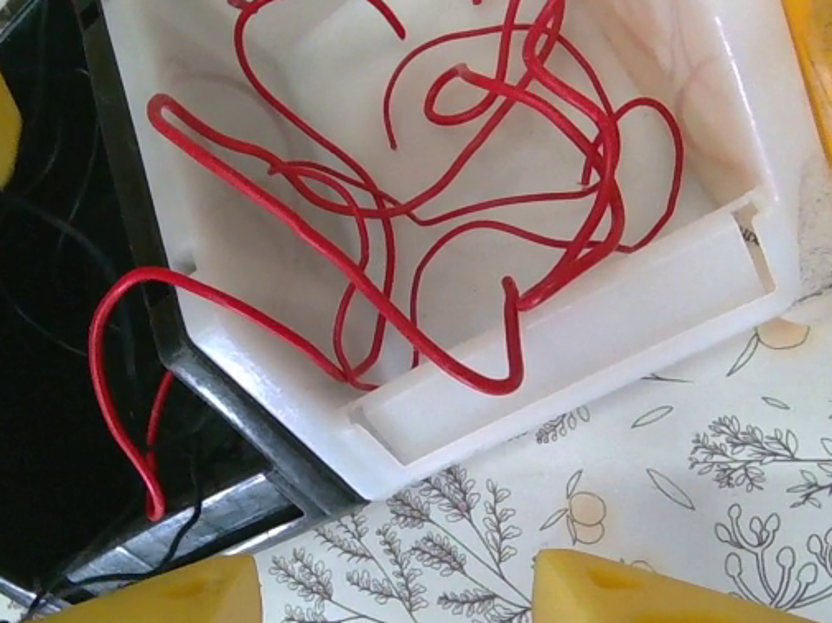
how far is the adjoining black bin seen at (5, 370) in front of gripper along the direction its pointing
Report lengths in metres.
Approx. 0.130 metres.
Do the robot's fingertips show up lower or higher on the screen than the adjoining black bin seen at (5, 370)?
The robot's fingertips are lower in the image.
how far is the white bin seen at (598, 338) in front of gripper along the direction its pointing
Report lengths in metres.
Approx. 0.054 metres.
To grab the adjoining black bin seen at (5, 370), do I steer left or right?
Left, judging by the image.
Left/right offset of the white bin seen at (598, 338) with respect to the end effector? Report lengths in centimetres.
Roughly 4.4 centimetres to the right.
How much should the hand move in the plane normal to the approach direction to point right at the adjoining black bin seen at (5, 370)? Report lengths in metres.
It's 0.135 metres to the left and 0.034 metres down.
